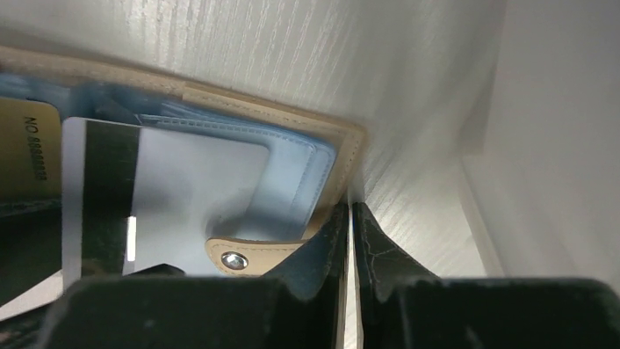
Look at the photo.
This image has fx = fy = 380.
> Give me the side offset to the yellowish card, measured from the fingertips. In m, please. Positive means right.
-0.089
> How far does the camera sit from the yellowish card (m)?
0.103
